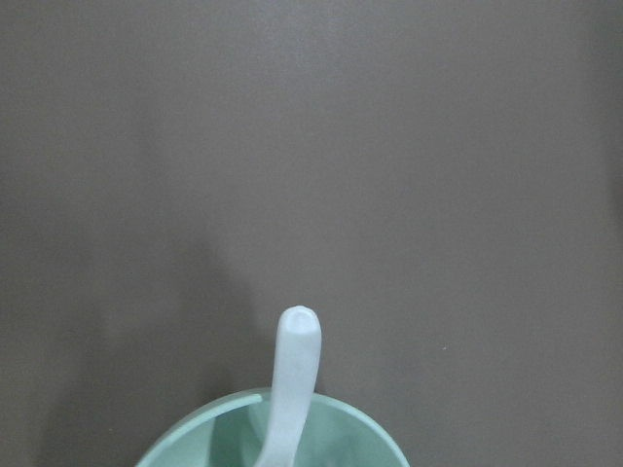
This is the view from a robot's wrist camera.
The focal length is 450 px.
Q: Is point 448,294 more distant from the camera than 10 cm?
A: Yes.
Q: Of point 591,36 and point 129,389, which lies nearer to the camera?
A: Point 129,389.
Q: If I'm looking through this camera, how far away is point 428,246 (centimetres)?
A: About 26.6 cm.
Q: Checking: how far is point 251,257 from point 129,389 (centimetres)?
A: About 8.5 cm.
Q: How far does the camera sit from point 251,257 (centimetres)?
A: About 23.3 cm.
